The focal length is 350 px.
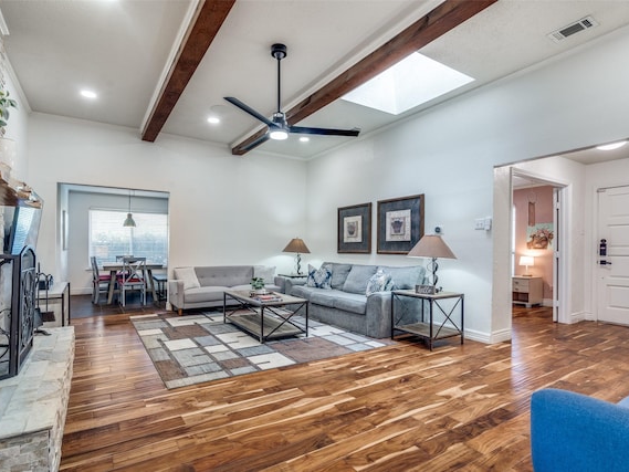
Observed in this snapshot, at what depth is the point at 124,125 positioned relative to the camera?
5695 millimetres

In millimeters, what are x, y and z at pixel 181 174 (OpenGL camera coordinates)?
(-2427, 1128, -6299)

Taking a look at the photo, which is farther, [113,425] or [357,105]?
[357,105]

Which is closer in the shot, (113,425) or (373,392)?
(113,425)

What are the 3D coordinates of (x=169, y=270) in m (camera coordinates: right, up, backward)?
(-2.57, -0.61, -6.10)

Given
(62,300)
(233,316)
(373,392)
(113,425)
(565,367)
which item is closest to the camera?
(113,425)

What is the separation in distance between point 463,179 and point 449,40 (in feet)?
5.77

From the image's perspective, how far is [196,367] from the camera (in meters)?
3.23

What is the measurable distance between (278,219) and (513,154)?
179 inches

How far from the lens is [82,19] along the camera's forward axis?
298cm

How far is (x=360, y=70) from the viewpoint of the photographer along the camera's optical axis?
3593 millimetres

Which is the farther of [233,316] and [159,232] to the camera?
[159,232]

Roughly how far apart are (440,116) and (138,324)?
5.15 m

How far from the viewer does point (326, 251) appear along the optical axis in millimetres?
7106

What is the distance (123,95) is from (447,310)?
516cm

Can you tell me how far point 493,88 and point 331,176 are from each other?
11.0 feet

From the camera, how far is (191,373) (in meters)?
3.09

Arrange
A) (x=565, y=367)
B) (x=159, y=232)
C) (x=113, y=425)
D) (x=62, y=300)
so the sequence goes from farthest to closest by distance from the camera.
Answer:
1. (x=159, y=232)
2. (x=62, y=300)
3. (x=565, y=367)
4. (x=113, y=425)

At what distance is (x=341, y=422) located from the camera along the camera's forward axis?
2.31 meters

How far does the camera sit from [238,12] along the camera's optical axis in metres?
2.87

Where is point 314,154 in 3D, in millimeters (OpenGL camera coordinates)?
(-10, 1713, -7332)

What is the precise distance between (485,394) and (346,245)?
390cm

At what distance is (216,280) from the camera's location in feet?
20.8
